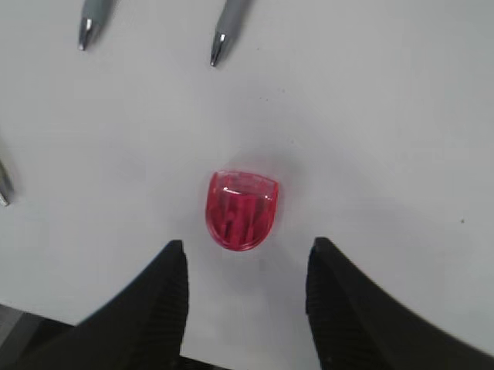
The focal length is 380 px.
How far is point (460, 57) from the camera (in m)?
0.19
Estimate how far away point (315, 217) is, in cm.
21.2
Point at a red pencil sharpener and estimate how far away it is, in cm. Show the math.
Pixel: (241, 210)
Endpoints: (235, 251), (246, 172)
Apparent span = √((246 - 235)² + (251 - 172)²) = 80 px
Real span ≈ 4.2 cm
Distance = focal length × real span / apparent span = 380 × 4.2 / 80 = 19.9 cm
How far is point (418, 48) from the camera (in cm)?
19.5
